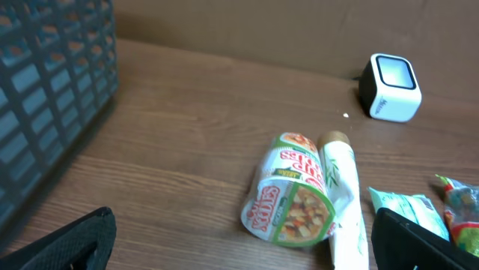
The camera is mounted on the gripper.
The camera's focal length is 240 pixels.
axial distance tip to the teal packet:
14.7 cm
the teal packet left/right of gripper:
right
